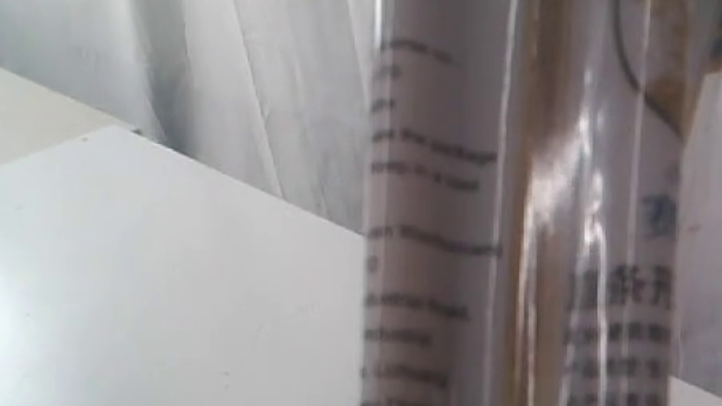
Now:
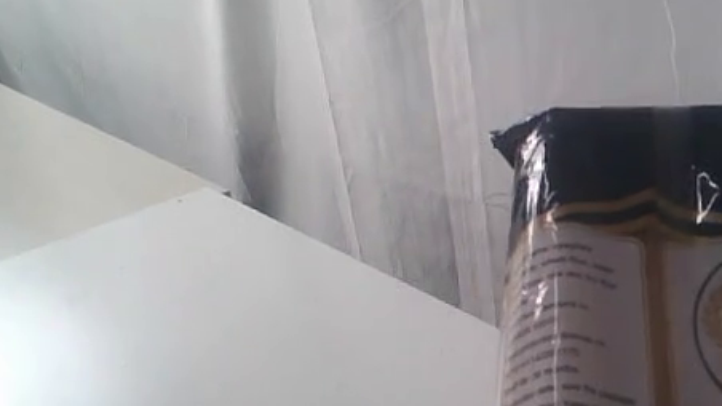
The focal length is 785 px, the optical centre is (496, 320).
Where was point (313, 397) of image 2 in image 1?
[232, 341]
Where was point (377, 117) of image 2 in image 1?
[293, 45]
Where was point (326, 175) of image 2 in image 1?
[243, 110]
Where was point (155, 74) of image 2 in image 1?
[56, 6]
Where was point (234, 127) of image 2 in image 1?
[142, 61]
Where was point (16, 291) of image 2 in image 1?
out of view
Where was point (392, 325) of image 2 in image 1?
[315, 265]
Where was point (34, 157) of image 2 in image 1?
out of view
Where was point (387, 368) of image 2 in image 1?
[310, 309]
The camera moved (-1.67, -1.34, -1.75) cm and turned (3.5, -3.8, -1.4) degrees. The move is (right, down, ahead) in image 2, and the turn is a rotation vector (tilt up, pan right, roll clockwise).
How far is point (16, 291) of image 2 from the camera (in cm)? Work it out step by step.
Same point in image 1: out of view, so can't triangulate
Depth ≈ 87.2 cm
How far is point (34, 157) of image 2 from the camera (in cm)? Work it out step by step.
Same point in image 1: out of view, so can't triangulate
Depth ≈ 126.5 cm
